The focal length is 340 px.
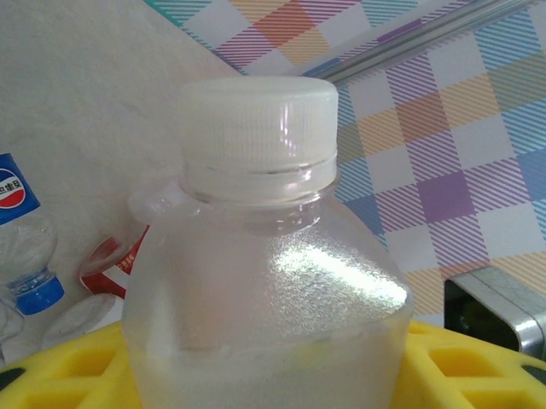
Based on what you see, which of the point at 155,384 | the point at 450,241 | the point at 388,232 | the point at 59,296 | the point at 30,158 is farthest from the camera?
the point at 388,232

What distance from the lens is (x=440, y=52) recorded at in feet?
2.256

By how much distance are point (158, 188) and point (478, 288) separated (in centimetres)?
34.5

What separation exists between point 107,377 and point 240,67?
725 millimetres

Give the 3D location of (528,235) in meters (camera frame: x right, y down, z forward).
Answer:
(0.462, 0.053, 0.587)

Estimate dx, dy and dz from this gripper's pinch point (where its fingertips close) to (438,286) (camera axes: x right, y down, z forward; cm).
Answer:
(33.3, 12.4, 56.0)

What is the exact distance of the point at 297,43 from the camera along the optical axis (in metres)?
0.667

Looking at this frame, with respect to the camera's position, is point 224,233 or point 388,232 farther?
point 388,232

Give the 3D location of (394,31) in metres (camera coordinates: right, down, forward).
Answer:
(0.262, -0.362, 0.687)

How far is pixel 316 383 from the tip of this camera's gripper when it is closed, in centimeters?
3.3

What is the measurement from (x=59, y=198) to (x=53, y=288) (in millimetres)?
92

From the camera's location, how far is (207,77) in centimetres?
57.1

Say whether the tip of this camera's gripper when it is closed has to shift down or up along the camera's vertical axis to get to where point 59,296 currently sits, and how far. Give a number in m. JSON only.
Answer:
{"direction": "down", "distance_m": 0.035}

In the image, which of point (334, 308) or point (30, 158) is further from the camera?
point (30, 158)

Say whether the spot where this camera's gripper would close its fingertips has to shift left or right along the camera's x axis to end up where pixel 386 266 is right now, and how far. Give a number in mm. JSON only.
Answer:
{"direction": "right", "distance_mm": 26}

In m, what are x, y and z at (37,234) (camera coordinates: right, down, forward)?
(-0.162, 0.021, 0.234)

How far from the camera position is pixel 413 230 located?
0.685 meters

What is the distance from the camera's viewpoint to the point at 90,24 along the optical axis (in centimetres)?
38.3

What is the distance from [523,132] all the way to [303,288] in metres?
0.722

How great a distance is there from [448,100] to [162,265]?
74.8 centimetres

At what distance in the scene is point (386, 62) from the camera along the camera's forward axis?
72.9 cm

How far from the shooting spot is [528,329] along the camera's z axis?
0.392 feet

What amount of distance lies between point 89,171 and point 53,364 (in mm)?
311

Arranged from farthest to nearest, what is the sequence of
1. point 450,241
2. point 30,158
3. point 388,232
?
1. point 388,232
2. point 450,241
3. point 30,158

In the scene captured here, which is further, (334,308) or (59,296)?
(59,296)

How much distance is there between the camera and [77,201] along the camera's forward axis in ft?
1.042

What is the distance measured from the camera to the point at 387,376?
68mm
